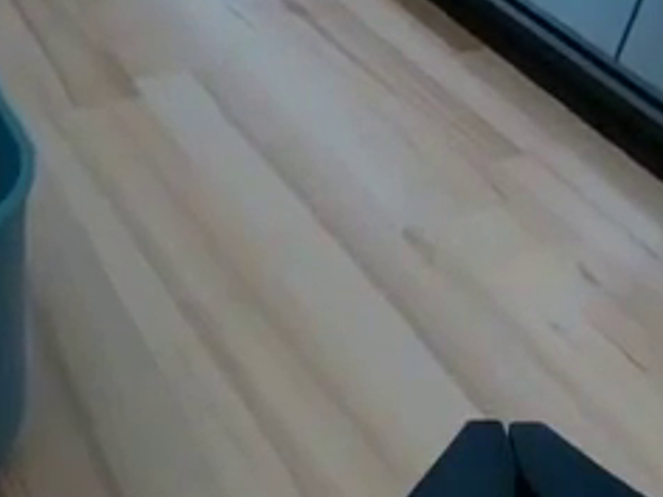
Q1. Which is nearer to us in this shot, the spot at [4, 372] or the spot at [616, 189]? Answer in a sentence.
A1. The spot at [4, 372] is closest.

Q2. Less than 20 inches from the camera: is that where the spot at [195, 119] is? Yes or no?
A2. yes

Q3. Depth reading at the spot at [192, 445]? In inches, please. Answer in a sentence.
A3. I'd estimate 9.1 inches.

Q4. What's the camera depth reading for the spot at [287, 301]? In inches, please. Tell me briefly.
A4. 10.8 inches or so.

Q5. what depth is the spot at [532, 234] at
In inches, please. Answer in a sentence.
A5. It's roughly 12.2 inches from the lens.

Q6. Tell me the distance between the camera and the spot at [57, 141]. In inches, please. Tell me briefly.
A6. About 13.2 inches from the camera.

